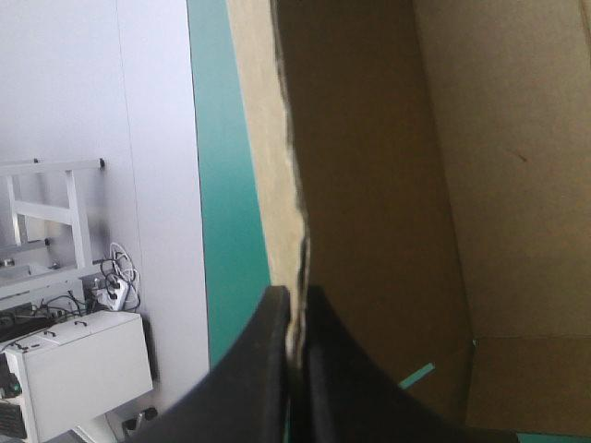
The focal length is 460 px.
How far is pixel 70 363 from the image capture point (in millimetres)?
3830

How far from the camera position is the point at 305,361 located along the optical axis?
0.297 feet

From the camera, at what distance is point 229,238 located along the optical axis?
54.3 centimetres

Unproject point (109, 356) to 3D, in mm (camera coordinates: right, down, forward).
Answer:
(-1547, 1341, 3908)

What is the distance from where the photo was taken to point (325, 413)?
65mm

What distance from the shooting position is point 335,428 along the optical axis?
6.1 centimetres

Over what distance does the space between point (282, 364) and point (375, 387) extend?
0.02 meters

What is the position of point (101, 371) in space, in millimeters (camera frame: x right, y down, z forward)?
(-1619, 1469, 3916)

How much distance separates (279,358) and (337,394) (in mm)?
15

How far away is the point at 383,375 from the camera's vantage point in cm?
7.7

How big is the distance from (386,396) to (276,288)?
4.8 cm

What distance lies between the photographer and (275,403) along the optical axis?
2.68 inches

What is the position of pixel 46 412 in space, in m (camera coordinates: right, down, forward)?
(-2.041, 1.779, 3.840)

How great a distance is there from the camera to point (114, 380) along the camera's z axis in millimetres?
3966

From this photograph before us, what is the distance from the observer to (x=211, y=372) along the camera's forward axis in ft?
0.26
